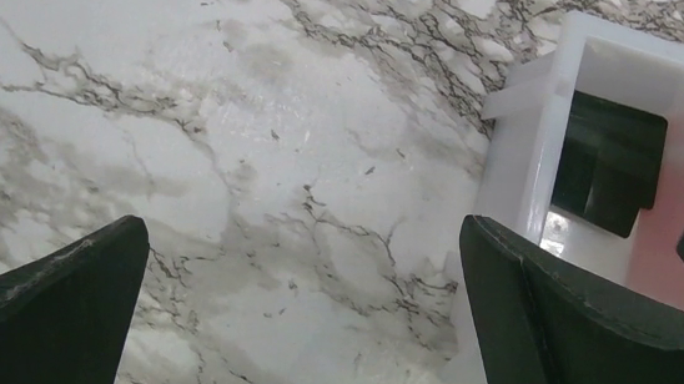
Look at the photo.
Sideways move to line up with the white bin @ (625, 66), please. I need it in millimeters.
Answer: 147 mm right
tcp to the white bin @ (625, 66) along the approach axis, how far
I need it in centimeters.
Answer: 11.5 cm
